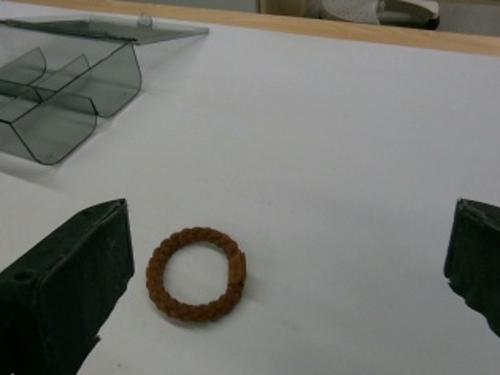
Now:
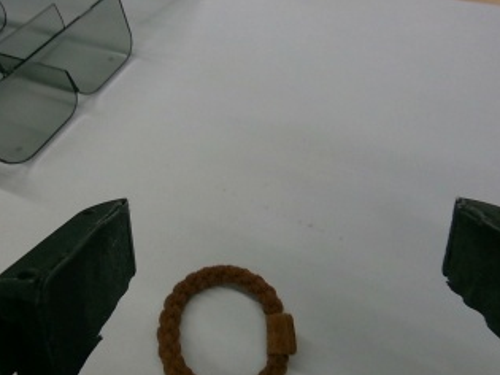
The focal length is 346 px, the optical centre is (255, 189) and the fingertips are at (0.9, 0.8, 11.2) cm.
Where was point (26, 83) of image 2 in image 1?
[57, 109]
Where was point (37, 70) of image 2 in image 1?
[66, 99]
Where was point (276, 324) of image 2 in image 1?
[235, 263]
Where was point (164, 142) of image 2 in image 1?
[162, 151]
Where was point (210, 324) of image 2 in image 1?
[187, 270]
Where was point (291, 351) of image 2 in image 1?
[242, 279]
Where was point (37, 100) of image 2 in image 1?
[65, 122]
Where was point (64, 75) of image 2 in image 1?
[88, 102]
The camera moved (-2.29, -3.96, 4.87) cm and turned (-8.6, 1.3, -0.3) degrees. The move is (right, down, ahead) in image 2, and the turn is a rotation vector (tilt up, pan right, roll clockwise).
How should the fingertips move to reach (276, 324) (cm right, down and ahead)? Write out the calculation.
Same point in image 1: (235, 263)
Lens distortion: small
Without the rotation = (235, 263) rotated by (8.6, -1.3, 0.3) degrees = (227, 210)
Disparity in y = 210 - 324 = -114 px
Pixels from centre = 210 - 189 = 21 px
Depth = (focal length · move down - pixels from centre · move ahead) / disparity = (346 · (-3.96) - 21 · 4.87) / (-114) = (-1370.16 - 102.27) / (-114) = -1472.43 / (-114) = 12.9 cm
Right of the camera = (x - centre x) · depth / focal length = (276 - 255) · 12.9 / 346 = 0.8 cm
Down from the camera = (y - centre y) · depth / focal length = (324 - 189) · 12.9 / 346 = 5.0 cm
Offset = (right, down, depth) - fingertips = (0.8, 5.0, 12.9) - (0.9, 0.8, 11.2) = (-0.1, 4.2, 1.7) cm
Would the fingertips close on that exact spot? no
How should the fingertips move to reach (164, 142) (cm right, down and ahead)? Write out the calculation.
Same point in image 1: (162, 151)
Lens distortion: small
Without the rotation = (162, 151) rotated by (8.6, -1.3, 0.3) degrees = (151, 96)
Disparity in y = 96 - 142 = -46 px
Pixels from centre = 96 - 189 = -93 px
Depth = (focal length · move down - pixels from centre · move ahead) / disparity = (346 · (-3.96) - (-93) · 4.87) / (-46) = (-1370.16 - (-452.91)) / (-46) = -917.25 / (-46) = 19.9 cm
Right of the camera = (x - centre x) · depth / focal length = (164 - 255) · 19.9 / 346 = -5.2 cm
Down from the camera = (y - centre y) · depth / focal length = (142 - 189) · 19.9 / 346 = -2.7 cm
Offset = (right, down, depth) - fingertips = (-5.2, -2.7, 19.9) - (0.9, 0.8, 11.2) = (-6.1, -3.5, 8.7) cm
Would the fingertips close on that exact spot? no
